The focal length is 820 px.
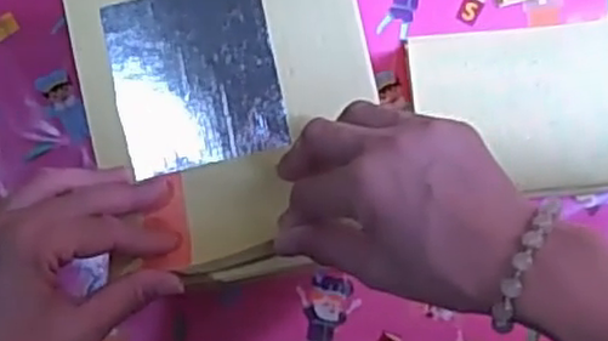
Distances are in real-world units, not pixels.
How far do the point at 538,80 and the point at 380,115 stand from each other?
0.730ft

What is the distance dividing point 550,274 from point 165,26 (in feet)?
0.788

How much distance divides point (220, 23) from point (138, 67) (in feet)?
0.169

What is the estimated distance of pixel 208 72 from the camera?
0.449m

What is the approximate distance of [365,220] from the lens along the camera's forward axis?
36.6 cm

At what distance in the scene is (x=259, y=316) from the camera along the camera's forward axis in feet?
1.975

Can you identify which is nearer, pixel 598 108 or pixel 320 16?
pixel 320 16

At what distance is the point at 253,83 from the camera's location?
0.448 meters

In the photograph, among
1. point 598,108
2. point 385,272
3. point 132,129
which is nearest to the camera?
point 385,272

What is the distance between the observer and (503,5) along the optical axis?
0.626 m

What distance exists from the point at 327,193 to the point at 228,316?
25.0cm

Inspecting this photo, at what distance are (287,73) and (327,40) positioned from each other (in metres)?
0.028

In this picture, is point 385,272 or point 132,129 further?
point 132,129

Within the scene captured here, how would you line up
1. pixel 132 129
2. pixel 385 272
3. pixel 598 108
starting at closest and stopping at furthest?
1. pixel 385 272
2. pixel 132 129
3. pixel 598 108

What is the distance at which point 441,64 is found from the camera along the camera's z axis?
1.881ft

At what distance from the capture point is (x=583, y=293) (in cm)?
34.5

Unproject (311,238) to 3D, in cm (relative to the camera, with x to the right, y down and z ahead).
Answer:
(0.3, 3.3, 40.4)

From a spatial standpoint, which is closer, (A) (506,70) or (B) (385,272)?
(B) (385,272)

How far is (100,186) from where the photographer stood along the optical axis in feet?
1.378

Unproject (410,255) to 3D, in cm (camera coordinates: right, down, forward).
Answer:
(4.5, 3.6, 36.0)

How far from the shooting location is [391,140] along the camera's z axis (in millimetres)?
367

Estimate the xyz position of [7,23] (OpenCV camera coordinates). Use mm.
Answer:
(-230, -114, 615)

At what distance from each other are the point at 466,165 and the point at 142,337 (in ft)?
1.055
